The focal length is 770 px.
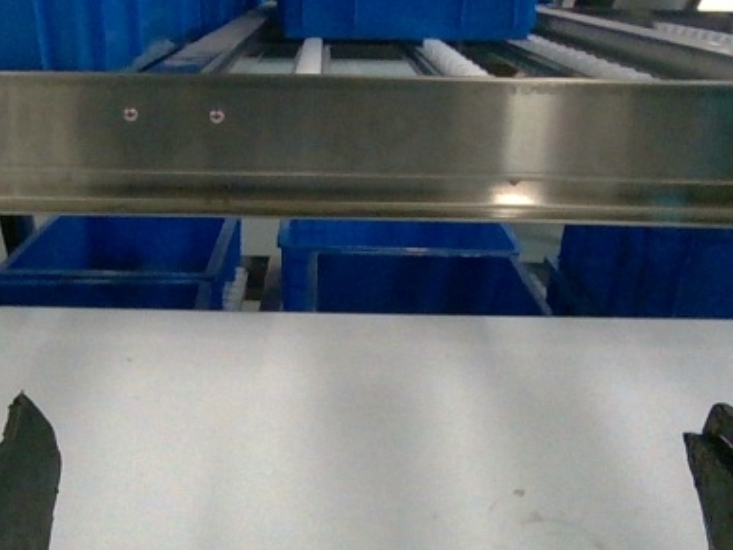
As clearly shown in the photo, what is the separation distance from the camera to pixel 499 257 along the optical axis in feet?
4.118

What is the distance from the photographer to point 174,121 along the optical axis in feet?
1.672

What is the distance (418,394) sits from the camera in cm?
52.1

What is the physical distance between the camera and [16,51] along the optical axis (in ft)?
1.640

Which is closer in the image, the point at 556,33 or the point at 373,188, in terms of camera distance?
the point at 373,188

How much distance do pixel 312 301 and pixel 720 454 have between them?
3.233 ft

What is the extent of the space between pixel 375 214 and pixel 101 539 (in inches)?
11.05

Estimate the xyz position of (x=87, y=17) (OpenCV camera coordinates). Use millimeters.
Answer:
(-187, -173, 501)

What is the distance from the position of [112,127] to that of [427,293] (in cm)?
81.9

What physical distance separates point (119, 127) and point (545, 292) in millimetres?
832

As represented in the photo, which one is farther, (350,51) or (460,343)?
(350,51)

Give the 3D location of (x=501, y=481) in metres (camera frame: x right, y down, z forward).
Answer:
(0.078, 0.121, 0.454)

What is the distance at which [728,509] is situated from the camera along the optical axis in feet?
0.366

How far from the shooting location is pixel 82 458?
0.450m

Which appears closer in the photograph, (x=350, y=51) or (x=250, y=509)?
(x=250, y=509)

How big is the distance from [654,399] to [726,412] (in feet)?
1.415

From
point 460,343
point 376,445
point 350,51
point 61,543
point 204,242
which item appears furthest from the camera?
point 204,242

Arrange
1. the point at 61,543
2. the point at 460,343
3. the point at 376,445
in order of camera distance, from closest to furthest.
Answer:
the point at 61,543 → the point at 376,445 → the point at 460,343

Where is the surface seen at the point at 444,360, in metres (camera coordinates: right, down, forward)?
(0.056, 0.061, 0.556)

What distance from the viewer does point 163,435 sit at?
47.1cm

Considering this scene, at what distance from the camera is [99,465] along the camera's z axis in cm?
44.4

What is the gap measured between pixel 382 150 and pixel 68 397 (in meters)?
0.270

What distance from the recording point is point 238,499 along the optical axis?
0.428 meters
